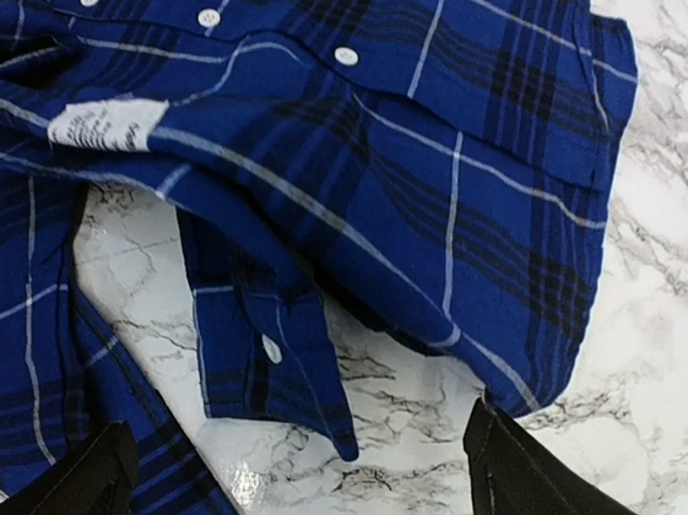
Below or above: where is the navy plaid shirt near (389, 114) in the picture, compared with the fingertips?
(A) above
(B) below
A
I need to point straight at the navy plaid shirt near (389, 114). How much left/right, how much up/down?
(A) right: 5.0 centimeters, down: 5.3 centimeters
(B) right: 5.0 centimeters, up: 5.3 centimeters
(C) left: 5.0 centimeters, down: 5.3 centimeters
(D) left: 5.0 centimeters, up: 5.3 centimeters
B
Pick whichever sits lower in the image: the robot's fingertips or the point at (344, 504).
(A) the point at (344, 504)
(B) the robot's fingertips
A
